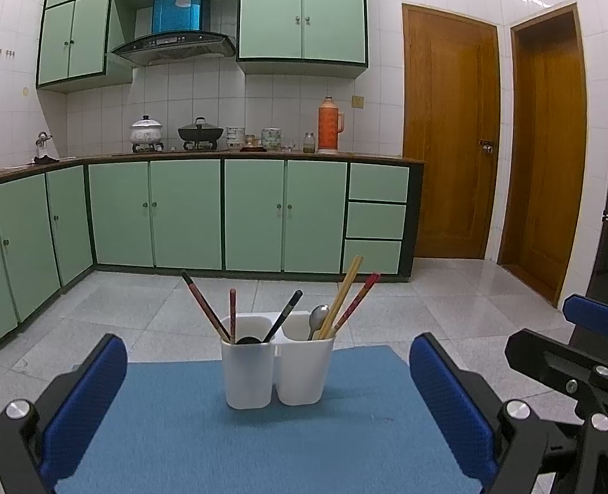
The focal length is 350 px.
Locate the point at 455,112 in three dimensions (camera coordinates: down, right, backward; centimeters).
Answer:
(-105.7, 123.1, -243.4)

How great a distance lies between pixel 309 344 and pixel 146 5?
2.791 m

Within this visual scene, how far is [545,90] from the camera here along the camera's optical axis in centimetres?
206.4

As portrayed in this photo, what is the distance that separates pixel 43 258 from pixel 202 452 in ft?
5.602

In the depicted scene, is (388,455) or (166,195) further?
(166,195)

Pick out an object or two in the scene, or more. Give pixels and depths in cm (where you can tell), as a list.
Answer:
- black ladle [283, 317]
- metal spoon [318, 320]: 48.6 cm
- white two-compartment utensil holder [283, 369]: 44.7 cm
- blue mat [267, 482]: 33.5 cm

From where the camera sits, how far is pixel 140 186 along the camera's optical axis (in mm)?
1962

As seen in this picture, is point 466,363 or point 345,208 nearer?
point 466,363

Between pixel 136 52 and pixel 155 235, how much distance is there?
124.7cm

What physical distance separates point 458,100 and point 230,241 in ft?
6.790

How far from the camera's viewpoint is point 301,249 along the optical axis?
83.64 inches

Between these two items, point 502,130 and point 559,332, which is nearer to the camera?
point 559,332

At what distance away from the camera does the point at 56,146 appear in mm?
2164

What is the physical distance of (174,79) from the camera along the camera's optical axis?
2.260m

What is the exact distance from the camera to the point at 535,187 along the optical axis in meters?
2.378

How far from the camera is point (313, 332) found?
19.10 inches

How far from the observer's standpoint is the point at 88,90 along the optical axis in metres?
2.218

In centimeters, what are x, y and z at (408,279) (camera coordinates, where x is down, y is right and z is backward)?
(22.1, 71.7, -228.7)
